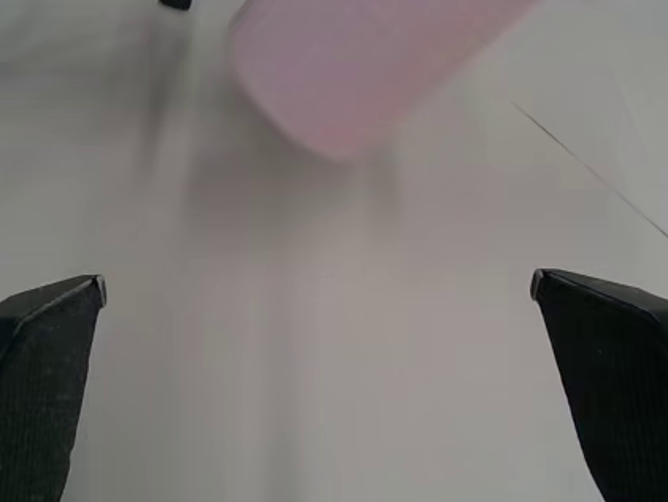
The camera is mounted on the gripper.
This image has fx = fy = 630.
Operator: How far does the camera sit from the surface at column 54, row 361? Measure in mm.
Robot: Around 80 millimeters.
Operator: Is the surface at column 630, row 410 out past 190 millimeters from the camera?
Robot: No.
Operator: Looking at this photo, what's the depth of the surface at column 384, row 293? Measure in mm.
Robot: Around 289 millimeters.
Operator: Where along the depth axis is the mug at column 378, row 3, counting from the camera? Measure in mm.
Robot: Around 198 millimeters.
